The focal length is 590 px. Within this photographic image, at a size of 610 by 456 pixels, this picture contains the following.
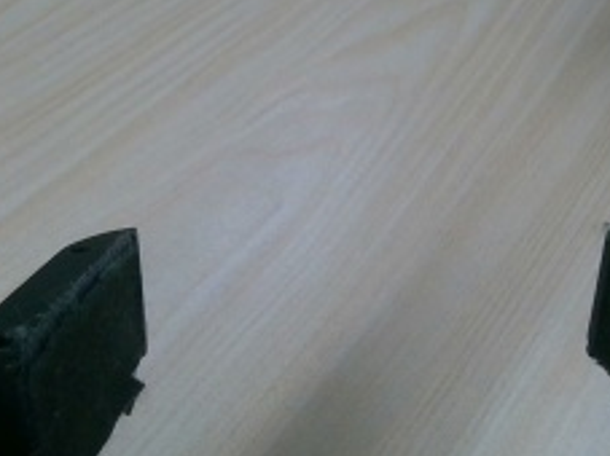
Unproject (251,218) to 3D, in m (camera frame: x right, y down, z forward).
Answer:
(-0.017, -0.003, 0.185)

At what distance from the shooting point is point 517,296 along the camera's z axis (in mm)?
178

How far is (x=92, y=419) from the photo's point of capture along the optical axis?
0.081 m

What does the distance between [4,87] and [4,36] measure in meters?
0.026

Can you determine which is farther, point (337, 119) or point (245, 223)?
point (337, 119)

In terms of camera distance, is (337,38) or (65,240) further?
(337,38)

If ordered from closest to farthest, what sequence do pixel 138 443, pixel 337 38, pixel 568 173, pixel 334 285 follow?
1. pixel 138 443
2. pixel 334 285
3. pixel 568 173
4. pixel 337 38

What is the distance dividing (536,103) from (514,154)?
0.092 feet

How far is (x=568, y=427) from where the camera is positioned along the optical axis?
0.160 meters

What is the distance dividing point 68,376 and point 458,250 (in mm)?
136

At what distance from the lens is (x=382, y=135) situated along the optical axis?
0.674 feet

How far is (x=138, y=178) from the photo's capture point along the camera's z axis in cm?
19.0

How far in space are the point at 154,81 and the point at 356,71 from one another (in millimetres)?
74

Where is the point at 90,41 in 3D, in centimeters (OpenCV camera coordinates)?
(-8.0, -6.9, 21.8)

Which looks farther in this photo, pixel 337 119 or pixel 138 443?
pixel 337 119

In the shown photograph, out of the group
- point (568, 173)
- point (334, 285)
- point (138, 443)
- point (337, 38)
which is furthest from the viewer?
point (337, 38)

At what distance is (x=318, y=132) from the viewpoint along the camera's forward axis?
20.4 centimetres

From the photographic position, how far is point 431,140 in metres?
0.206

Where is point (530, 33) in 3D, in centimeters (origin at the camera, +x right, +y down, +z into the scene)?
(9.3, -8.0, 23.7)

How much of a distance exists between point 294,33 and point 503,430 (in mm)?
160

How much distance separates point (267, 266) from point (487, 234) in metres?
0.072

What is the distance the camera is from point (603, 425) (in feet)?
0.527

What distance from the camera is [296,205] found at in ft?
0.620
